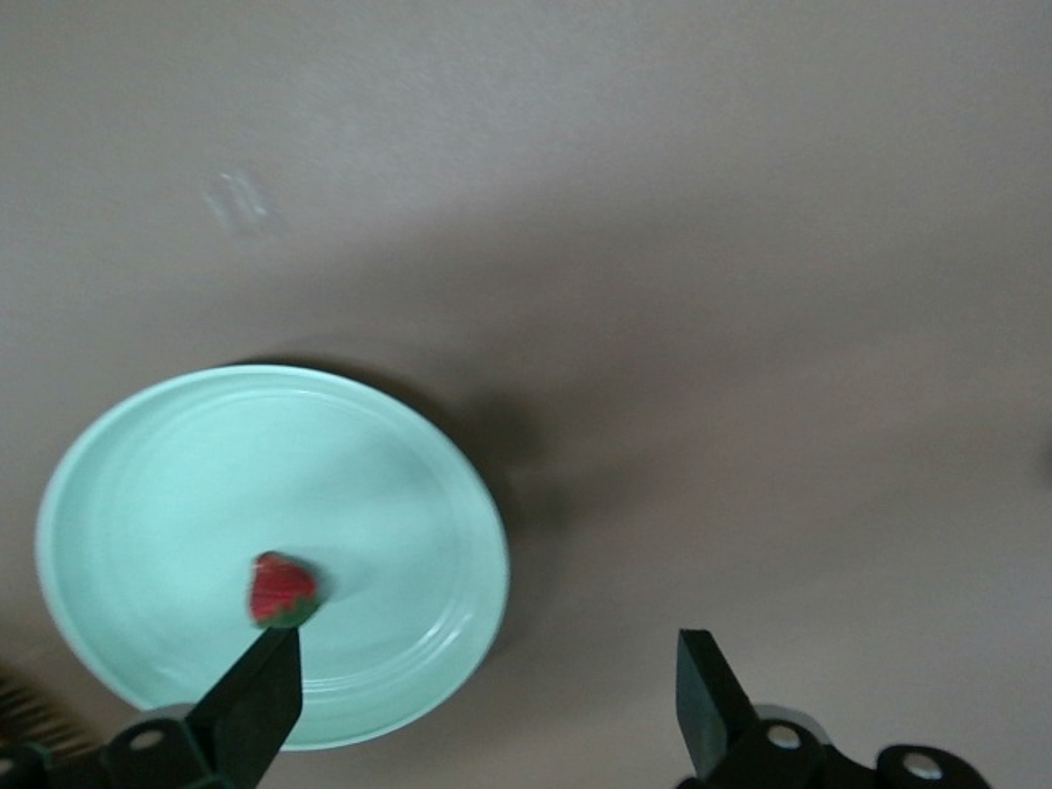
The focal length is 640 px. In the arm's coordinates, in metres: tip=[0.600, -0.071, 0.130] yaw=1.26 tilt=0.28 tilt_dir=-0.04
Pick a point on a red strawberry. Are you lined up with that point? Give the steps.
Red strawberry: pixel (283, 600)
Going straight down, the gripper lands at: (484, 431)
Error right in the picture ≈ -0.093 m
Error up in the picture ≈ -0.064 m
Picture right, in the arm's axes = (cos(yaw), sin(yaw)) = (cos(1.26), sin(1.26)) = (0.306, 0.952)
Picture up, in the arm's axes = (-sin(yaw), cos(yaw)) = (-0.952, 0.306)
Move = error right * picture right + error up * picture up = -0.093 * (0.306, 0.952) + (-0.064) * (-0.952, 0.306) = (0.032, -0.108) m
Target = tip + move = (0.600, -0.071) + (0.032, -0.108) = (0.632, -0.179) m
Length of the move = sqrt(0.032^2 + (-0.108)^2) = 0.113 m
Lined up (within 0.02 m)? 0.113 >= 0.02, so no
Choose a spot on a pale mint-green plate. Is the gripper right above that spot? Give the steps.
Pale mint-green plate: pixel (221, 467)
Going straight down, the gripper lands at: (484, 431)
Error right in the picture ≈ -0.119 m
Error up in the picture ≈ -0.009 m
Picture right, in the arm's axes = (cos(yaw), sin(yaw)) = (cos(1.26), sin(1.26)) = (0.306, 0.952)
Picture up, in the arm's axes = (-sin(yaw), cos(yaw)) = (-0.952, 0.306)
Move = error right * picture right + error up * picture up = -0.119 * (0.306, 0.952) + (-0.009) * (-0.952, 0.306) = (-0.028, -0.116) m
Target = tip + move = (0.600, -0.071) + (-0.028, -0.116) = (0.572, -0.187) m
Length of the move = sqrt((-0.028)^2 + (-0.116)^2) = 0.119 m
Lined up (within 0.02 m)? 0.119 >= 0.02, so no
